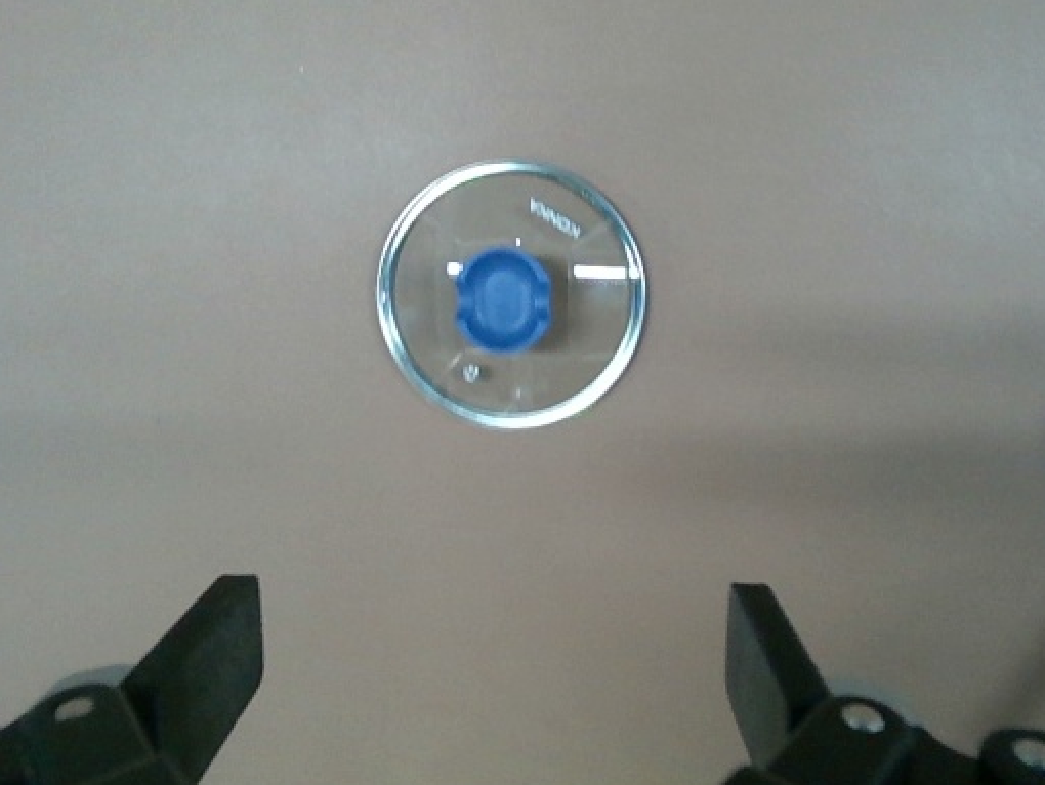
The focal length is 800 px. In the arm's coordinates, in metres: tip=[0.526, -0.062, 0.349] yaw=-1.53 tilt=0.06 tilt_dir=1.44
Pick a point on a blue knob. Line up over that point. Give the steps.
Blue knob: at (505, 287)
Going straight down, the gripper lands at: (564, 380)
Error right in the picture ≈ -0.031 m
Error up in the picture ≈ 0.062 m
Picture right, in the arm's axes = (cos(yaw), sin(yaw)) = (cos(-1.53), sin(-1.53)) = (0.041, -0.999)
Picture up, in the arm's axes = (-sin(yaw), cos(yaw)) = (0.999, 0.041)
Move = error right × picture right + error up × picture up = -0.031 × (0.041, -0.999) + 0.062 × (0.999, 0.041) = (0.061, 0.034) m
Target = tip + move = (0.526, -0.062) + (0.061, 0.034) = (0.587, -0.028) m
Distance to move = √(0.061² + 0.034²) = 0.070 m
Lined up before moving (within 0.02 m)? 0.070 ≥ 0.02, so no
